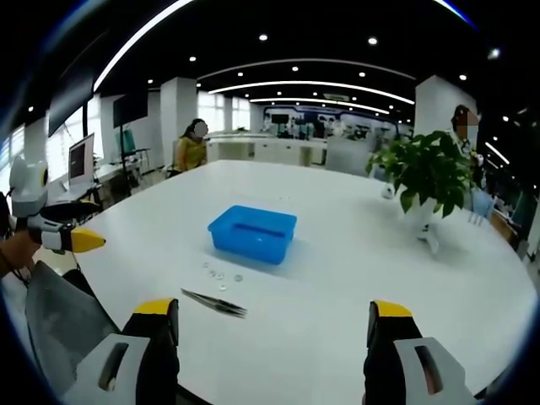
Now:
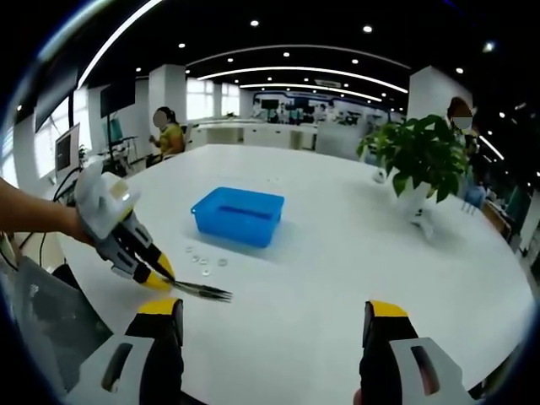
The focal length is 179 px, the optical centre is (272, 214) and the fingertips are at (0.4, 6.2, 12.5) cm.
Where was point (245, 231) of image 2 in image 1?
[259, 248]
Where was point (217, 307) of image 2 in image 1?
[231, 321]
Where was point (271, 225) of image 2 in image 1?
[284, 243]
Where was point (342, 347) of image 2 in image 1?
[345, 358]
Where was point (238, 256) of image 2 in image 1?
[252, 273]
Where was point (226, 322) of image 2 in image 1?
[240, 335]
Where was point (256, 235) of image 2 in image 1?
[269, 252]
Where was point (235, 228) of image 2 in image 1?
[251, 246]
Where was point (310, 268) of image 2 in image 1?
[320, 284]
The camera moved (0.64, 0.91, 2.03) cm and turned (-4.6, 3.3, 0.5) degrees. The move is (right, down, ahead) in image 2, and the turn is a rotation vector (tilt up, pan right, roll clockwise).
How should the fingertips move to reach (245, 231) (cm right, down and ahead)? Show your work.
Same point in image 1: (259, 248)
Lens distortion: small
Without the rotation = (259, 248) rotated by (4.6, -3.3, -0.5) degrees = (249, 234)
Shift in x = 249 - 245 = 4 px, too small to triangulate
Depth by eye ≈ 31.7 cm
Right of the camera = (x - centre x) · depth / focal length = (245 - 272) · 31.7 / 179 = -4.8 cm
Down from the camera = (y - centre y) · depth / focal length = (231 - 214) · 31.7 / 179 = 3.0 cm
Offset = (right, down, depth) - fingertips = (-4.8, 3.0, 31.7) - (0.4, 6.2, 12.5) = (-5.2, -3.2, 19.2) cm
Between the fingers? no
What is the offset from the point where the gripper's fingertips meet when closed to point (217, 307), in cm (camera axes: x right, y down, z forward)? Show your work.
Same point in image 1: (231, 321)
Lens distortion: too large to triangulate
Depth by eye ≈ 21.7 cm
Right of the camera ≈ -7.7 cm
Down from the camera ≈ 12.9 cm
Offset = (right, down, depth) - fingertips = (-7.7, 12.9, 21.7) - (0.4, 6.2, 12.5) = (-8.1, 6.7, 9.2) cm
Between the fingers? no
